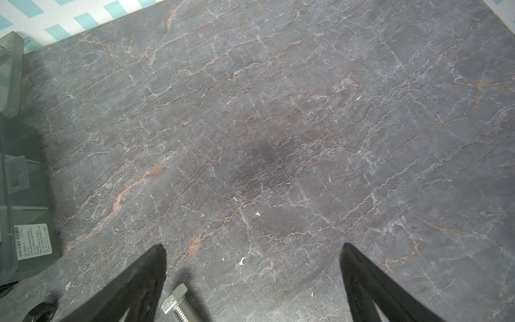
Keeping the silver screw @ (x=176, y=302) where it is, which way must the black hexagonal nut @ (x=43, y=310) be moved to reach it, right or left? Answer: right
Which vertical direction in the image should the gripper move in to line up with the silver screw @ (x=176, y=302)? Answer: down
